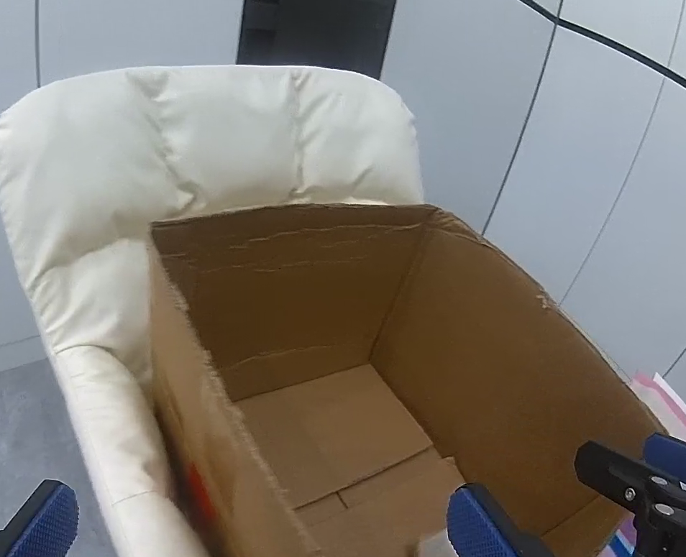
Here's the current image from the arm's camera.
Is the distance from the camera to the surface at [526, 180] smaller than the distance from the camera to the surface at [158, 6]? No
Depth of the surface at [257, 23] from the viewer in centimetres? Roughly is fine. 76
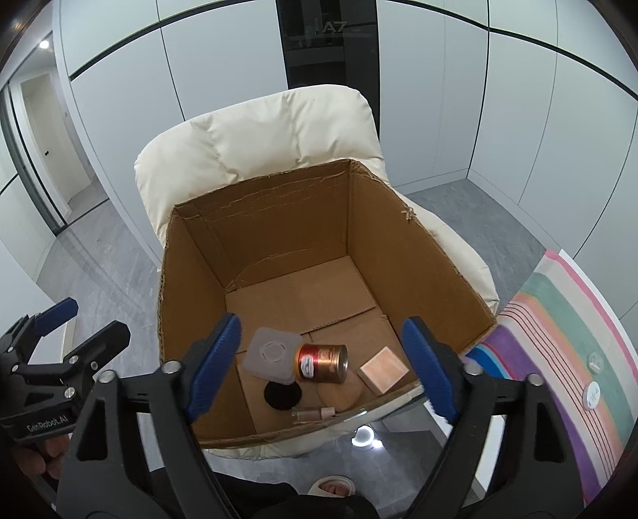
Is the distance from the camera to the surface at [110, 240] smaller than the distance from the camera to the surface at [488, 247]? No
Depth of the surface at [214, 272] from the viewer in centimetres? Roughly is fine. 41
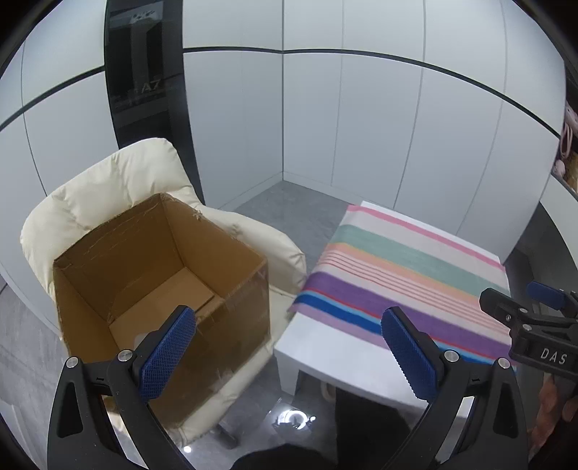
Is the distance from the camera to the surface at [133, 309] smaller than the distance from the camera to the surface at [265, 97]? Yes
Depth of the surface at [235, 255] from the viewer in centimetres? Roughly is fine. 31
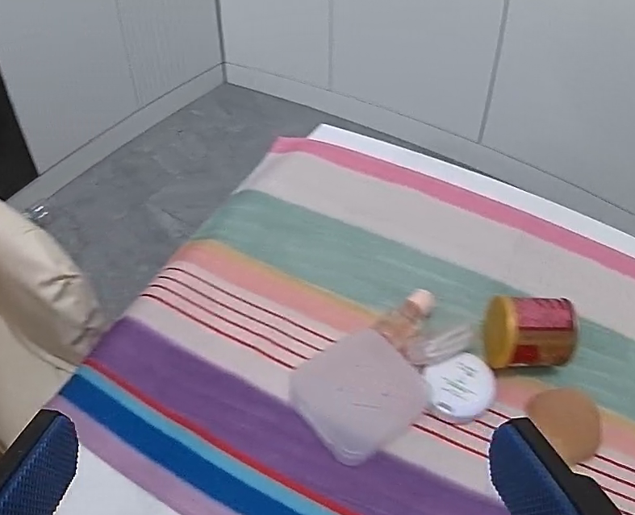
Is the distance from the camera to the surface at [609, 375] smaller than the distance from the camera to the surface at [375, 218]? Yes
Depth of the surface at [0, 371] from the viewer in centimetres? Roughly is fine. 41
